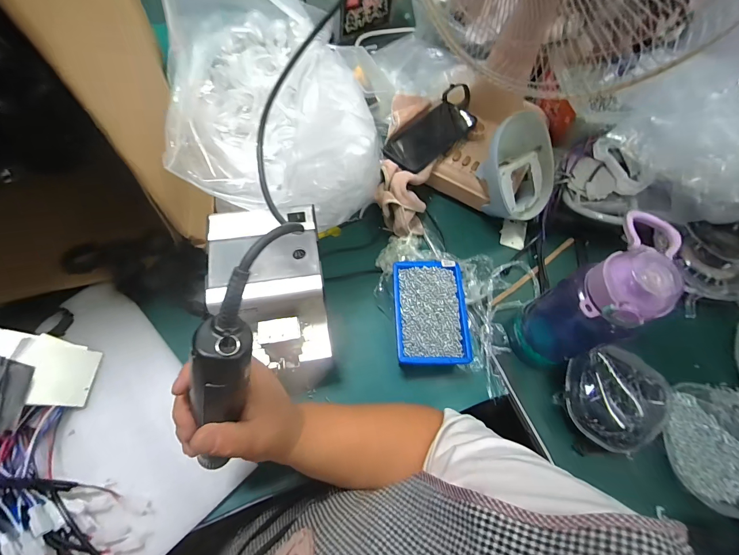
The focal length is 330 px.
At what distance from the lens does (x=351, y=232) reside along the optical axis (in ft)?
1.93

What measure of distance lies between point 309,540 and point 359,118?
40.8cm

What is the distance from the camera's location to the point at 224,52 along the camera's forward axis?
0.42 m

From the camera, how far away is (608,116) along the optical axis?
1.913ft

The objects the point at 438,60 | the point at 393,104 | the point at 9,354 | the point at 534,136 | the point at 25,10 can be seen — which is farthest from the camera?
the point at 438,60

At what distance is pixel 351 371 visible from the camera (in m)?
0.47

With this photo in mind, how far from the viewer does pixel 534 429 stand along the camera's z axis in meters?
0.45

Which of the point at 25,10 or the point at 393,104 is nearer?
the point at 25,10

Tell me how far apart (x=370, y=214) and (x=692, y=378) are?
0.54m

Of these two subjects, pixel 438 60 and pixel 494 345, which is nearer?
pixel 494 345

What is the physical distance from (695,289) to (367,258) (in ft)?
1.72

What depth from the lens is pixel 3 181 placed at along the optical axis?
52.3cm

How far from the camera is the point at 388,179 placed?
0.54 m

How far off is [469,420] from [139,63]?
1.801 ft

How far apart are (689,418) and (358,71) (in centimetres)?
78.2

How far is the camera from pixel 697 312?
1.721 feet

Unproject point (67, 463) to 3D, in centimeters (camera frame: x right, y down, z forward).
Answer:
(-35.8, 22.0, 39.6)

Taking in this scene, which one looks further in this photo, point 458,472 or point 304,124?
point 304,124

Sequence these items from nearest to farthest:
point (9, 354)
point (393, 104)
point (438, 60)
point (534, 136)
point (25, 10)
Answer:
point (25, 10) < point (9, 354) < point (534, 136) < point (393, 104) < point (438, 60)

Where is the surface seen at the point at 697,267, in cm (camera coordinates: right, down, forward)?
(51.3, -1.6, 52.4)

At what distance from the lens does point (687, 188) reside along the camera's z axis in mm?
482

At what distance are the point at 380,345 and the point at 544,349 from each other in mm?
244

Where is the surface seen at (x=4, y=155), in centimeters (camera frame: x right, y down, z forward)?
(-58.3, -19.5, 53.6)
